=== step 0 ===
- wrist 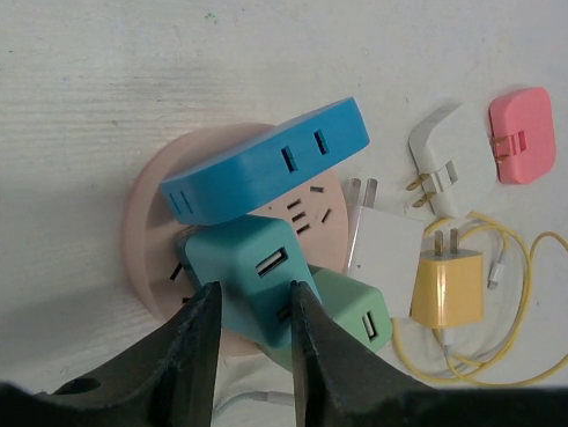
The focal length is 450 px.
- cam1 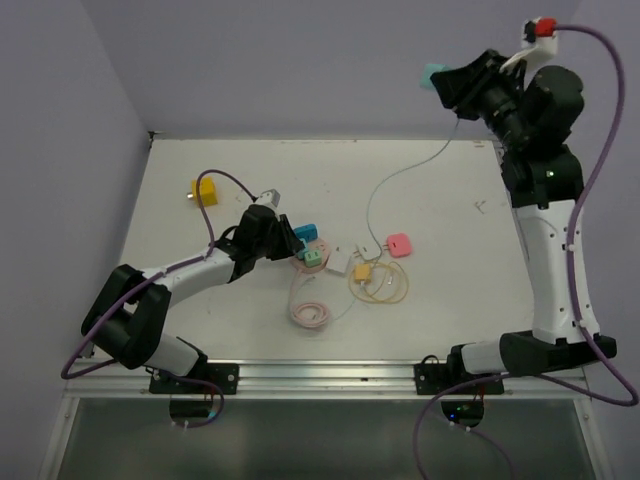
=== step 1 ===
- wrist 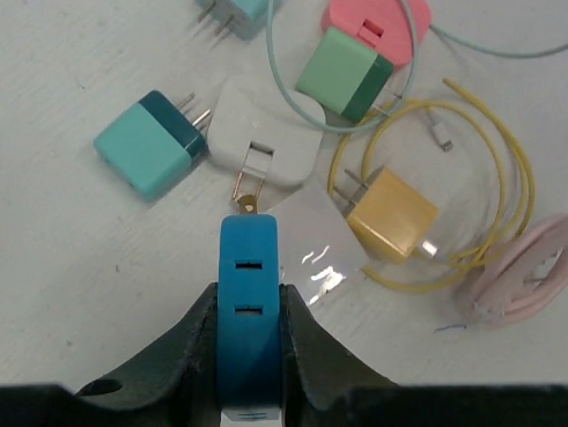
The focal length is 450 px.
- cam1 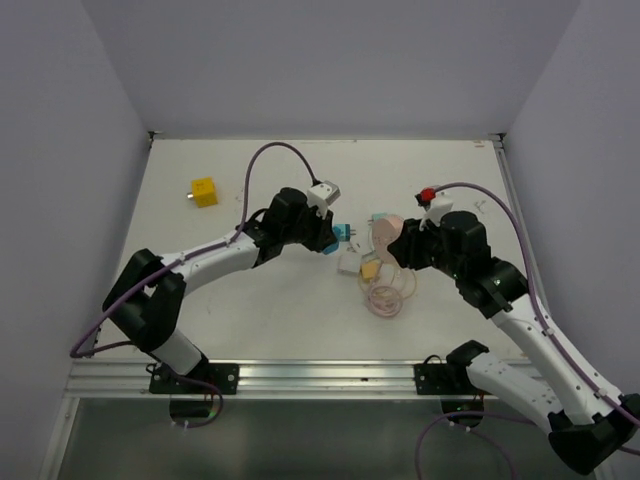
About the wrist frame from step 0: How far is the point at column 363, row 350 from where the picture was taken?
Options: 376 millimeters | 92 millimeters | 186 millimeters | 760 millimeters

92 millimeters

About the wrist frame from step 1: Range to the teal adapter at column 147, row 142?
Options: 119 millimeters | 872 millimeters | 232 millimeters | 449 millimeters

232 millimeters

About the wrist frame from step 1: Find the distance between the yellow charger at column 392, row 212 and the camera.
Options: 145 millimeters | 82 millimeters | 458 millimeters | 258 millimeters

258 millimeters

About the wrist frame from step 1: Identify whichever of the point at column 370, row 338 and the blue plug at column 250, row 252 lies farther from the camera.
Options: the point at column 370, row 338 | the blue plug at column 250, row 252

the point at column 370, row 338

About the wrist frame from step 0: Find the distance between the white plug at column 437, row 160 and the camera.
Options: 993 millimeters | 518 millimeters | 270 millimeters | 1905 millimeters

270 millimeters

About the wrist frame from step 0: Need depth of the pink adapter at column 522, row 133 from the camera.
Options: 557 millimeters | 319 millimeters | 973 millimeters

319 millimeters

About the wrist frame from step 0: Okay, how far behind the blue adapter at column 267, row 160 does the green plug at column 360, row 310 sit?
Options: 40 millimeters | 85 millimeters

40 millimeters

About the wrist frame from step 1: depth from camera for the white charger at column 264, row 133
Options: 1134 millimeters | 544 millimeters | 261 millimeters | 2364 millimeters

261 millimeters

